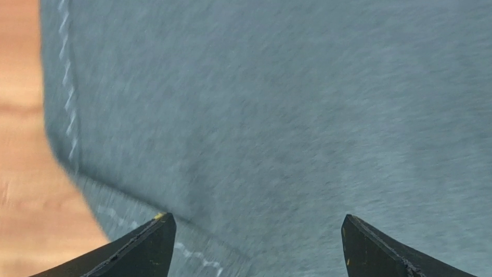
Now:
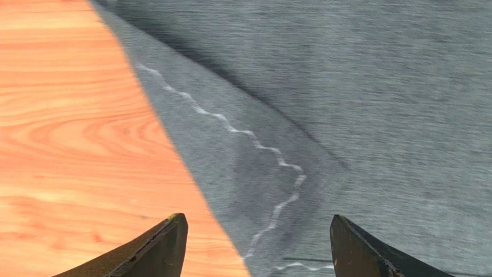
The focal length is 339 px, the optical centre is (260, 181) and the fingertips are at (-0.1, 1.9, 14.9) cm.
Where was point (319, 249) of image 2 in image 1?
out of view
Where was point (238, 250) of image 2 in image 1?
out of view
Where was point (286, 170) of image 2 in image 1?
[209, 266]
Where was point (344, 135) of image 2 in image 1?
[243, 238]
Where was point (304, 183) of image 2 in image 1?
[222, 273]
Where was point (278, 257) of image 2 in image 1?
out of view
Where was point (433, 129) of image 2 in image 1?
[295, 227]
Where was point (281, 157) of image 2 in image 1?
[204, 258]
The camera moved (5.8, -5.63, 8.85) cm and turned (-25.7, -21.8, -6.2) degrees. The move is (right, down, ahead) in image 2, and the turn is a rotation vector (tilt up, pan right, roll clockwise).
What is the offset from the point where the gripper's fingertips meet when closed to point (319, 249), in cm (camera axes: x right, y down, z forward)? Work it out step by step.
Same point in image 1: out of view, so can't triangulate
Depth by eye ≈ 22.9 cm
Right of the camera = (x - centre x) * depth / focal length = (319 - 260) * 22.9 / 339 = 4.0 cm
Down from the camera = (y - centre y) * depth / focal length = (249 - 181) * 22.9 / 339 = 4.6 cm
Offset = (right, down, depth) - fingertips = (4.0, 4.6, 22.9) - (-0.1, 1.9, 14.9) = (4.1, 2.7, 8.0) cm
Between the fingers? no
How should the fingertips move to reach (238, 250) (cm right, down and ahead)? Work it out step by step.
Same point in image 1: out of view, so can't triangulate
Depth by eye ≈ 23.9 cm
Right of the camera = (x - centre x) * depth / focal length = (238 - 260) * 23.9 / 339 = -1.6 cm
Down from the camera = (y - centre y) * depth / focal length = (250 - 181) * 23.9 / 339 = 4.9 cm
Offset = (right, down, depth) - fingertips = (-1.6, 4.9, 23.9) - (-0.1, 1.9, 14.9) = (-1.5, 3.0, 9.0) cm
Between the fingers? no
